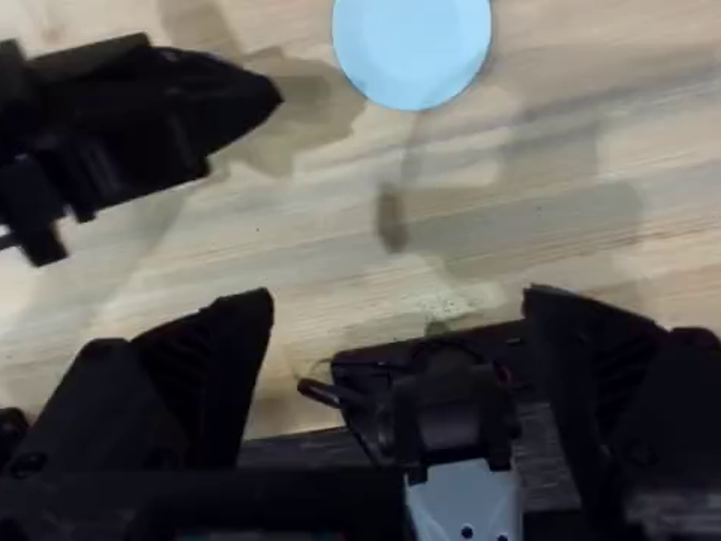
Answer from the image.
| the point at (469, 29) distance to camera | 386 millimeters. |
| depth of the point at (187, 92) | 227 millimeters. |
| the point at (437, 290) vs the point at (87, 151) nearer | The point at (87, 151). |
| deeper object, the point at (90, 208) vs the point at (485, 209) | The point at (485, 209). |
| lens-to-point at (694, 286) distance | 418 millimeters. |
